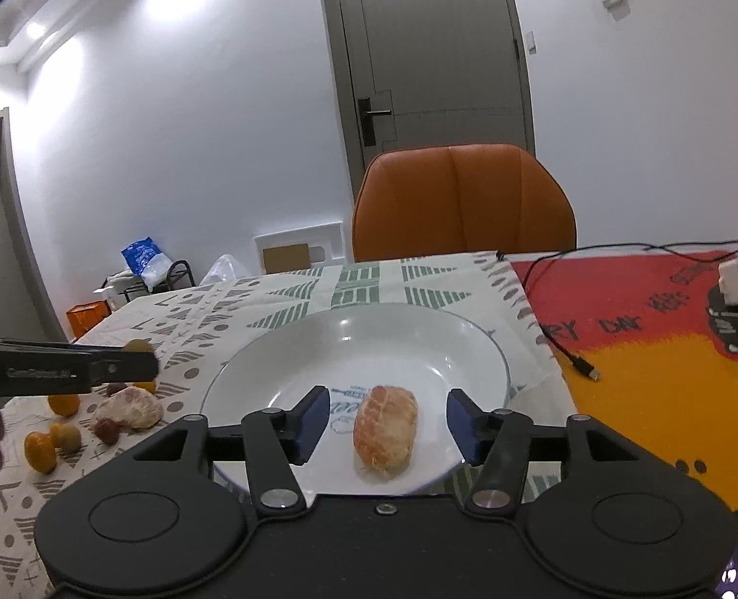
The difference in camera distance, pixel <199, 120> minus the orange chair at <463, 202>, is 825 mm.
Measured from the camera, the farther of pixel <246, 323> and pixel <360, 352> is pixel <246, 323>.
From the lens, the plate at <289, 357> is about 302 mm away.
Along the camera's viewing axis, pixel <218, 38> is 1395 mm out.
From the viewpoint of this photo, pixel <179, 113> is 1581 mm away.
